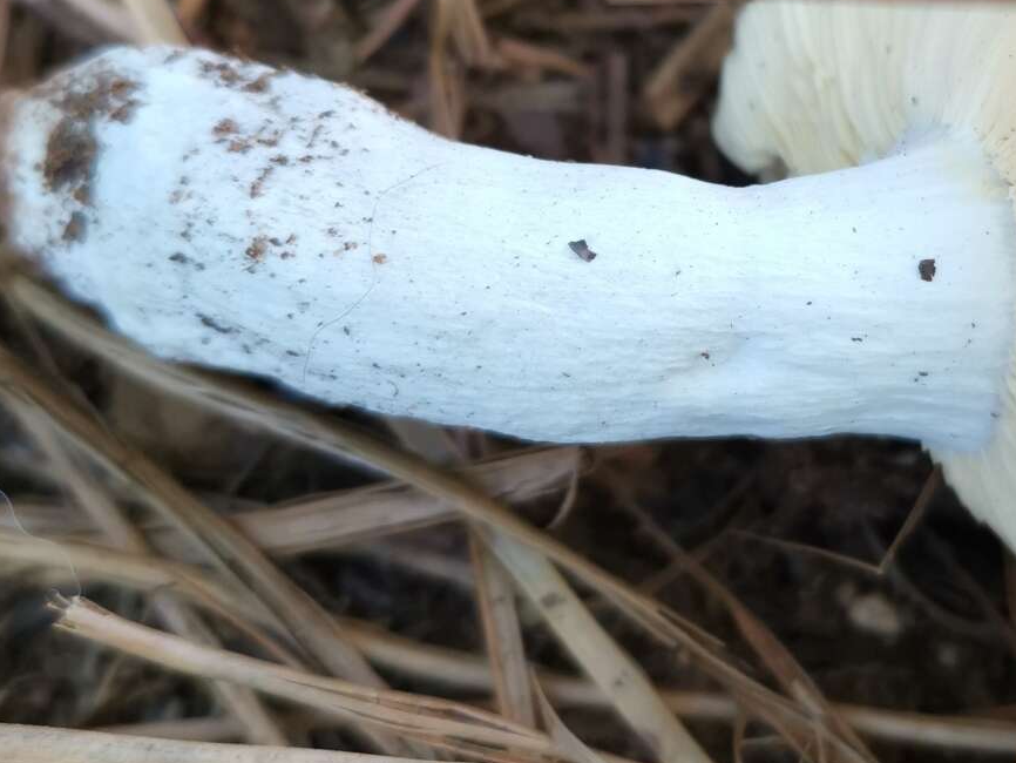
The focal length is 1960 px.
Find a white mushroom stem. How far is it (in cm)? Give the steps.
Pixel: (514, 267)
Edges: (2, 188), (1011, 339)
Span in the image = √((1011 - 2)² + (339 - 188)²) = 1020 px
Real span ≈ 5.6 cm
Depth = focal length · real span / span in the image = 1960 · 5.6 / 1020 = 10.8 cm
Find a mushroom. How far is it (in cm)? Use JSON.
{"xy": [910, 252], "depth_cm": 10.6}
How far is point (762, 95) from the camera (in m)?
0.12
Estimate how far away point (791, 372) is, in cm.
11.0
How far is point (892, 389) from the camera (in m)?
0.11
